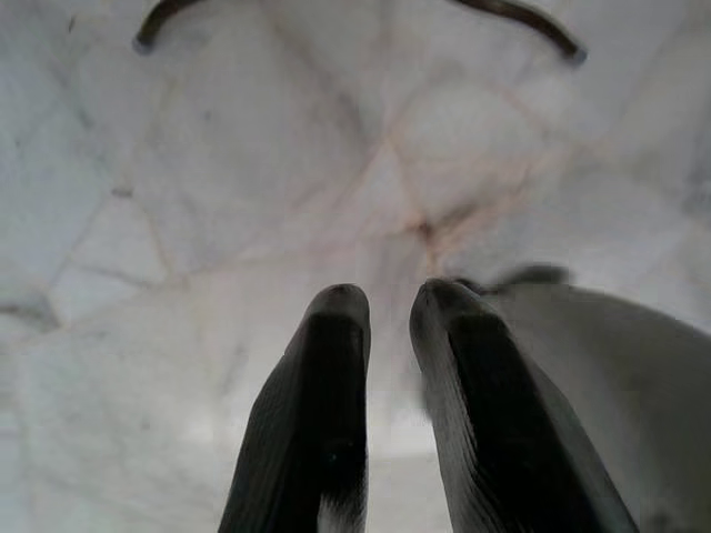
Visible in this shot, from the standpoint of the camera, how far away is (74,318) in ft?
2.223

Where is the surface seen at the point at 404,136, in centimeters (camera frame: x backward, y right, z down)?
(-62.1, 6.2, -17.8)

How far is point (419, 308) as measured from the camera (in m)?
0.094

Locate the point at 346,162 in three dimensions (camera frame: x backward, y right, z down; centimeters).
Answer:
(-62.8, -1.9, -14.3)

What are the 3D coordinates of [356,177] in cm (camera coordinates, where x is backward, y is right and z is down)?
(-62.7, -0.5, -12.2)

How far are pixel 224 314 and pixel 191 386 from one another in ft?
0.388

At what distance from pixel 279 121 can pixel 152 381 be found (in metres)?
0.421

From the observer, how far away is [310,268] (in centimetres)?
63.4

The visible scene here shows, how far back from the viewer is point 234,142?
2.106ft

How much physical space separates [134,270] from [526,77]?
0.614 metres

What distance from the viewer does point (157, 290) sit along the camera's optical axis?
661 millimetres

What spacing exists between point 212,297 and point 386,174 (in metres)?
0.302

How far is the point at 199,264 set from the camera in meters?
0.653

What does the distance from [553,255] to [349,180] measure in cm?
29.5

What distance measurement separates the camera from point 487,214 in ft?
2.015

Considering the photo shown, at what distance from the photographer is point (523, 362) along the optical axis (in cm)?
6.6

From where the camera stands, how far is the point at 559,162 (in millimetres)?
607

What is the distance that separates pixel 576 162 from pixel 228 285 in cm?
50.8
